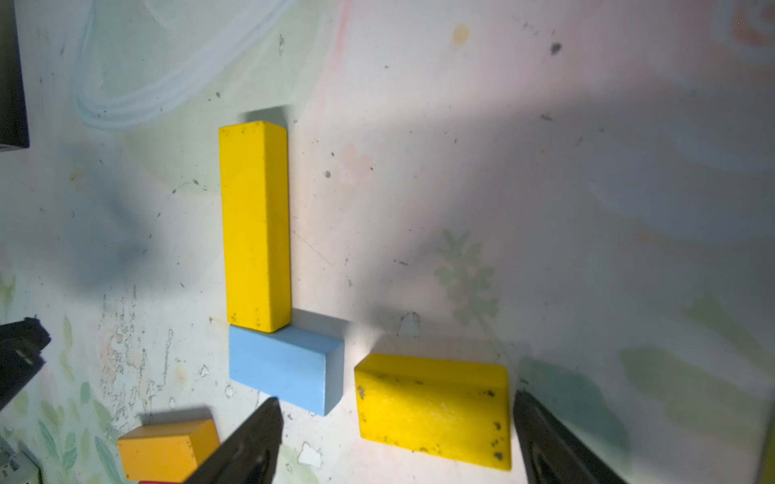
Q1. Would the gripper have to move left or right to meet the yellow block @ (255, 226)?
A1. left

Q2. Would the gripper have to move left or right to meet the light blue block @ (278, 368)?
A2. left

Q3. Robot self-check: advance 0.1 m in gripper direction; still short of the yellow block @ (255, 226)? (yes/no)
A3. no

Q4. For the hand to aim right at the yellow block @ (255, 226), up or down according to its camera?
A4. up

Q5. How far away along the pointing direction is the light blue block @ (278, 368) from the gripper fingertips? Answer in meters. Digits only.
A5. 0.029

